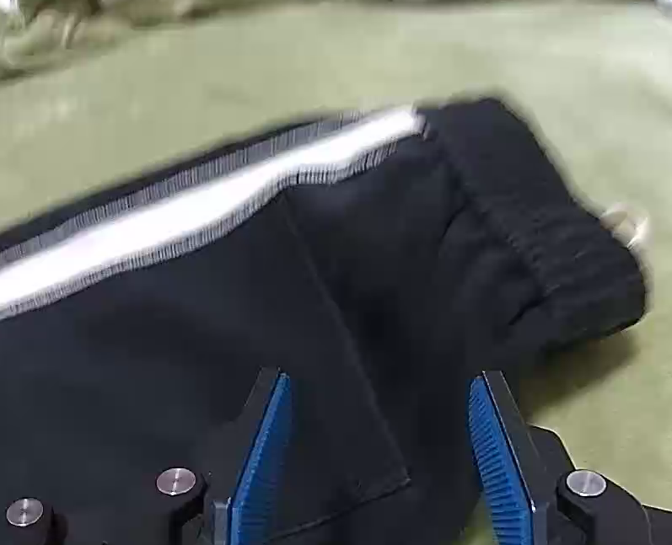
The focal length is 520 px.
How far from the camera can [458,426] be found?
0.531 feet

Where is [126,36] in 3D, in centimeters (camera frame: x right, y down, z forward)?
(-29.5, -31.8, 61.9)

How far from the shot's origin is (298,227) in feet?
0.78

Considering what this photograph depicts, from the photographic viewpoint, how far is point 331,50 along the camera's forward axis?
45.8 centimetres

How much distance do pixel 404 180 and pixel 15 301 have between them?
223 millimetres

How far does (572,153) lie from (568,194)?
0.12 metres

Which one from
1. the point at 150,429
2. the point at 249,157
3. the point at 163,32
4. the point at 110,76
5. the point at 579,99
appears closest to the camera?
the point at 150,429

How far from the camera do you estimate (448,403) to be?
16.6cm

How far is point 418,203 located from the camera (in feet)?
0.68

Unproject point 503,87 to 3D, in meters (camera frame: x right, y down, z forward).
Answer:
(0.127, -0.142, 0.365)

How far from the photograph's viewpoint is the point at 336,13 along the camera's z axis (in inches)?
21.19

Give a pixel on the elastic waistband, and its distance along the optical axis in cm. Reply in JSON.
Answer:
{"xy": [540, 226], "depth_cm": 17.8}

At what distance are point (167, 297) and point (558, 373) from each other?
6.92 inches

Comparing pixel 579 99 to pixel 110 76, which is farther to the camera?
pixel 110 76

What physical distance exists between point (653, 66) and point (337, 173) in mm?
330

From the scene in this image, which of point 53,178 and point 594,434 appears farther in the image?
point 53,178

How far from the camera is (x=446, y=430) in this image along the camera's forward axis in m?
0.16

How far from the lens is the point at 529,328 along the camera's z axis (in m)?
0.16

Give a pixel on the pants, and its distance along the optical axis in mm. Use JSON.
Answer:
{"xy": [119, 369], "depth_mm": 217}
